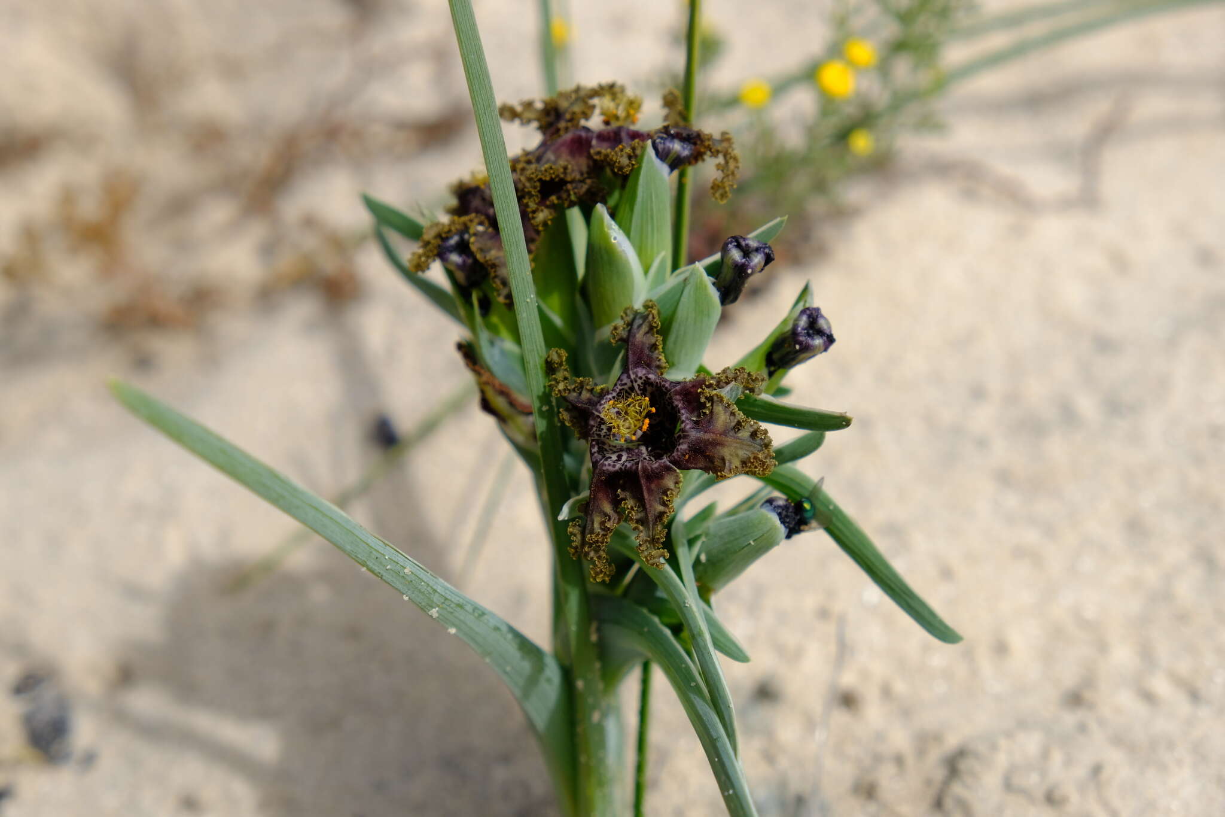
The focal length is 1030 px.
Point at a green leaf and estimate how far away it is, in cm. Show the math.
Position in the image: (393, 571)
Edges: (114, 380), (570, 732)
Size in pixels = √((570 - 114)² + (732 - 380)²) = 576 px
Actual size ≈ 10.5 cm
Depth = focal length × actual size / size in pixels = 1030 × 10.5 / 576 = 18.8 cm
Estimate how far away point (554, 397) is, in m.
0.19
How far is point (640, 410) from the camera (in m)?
0.17
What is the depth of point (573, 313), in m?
0.21
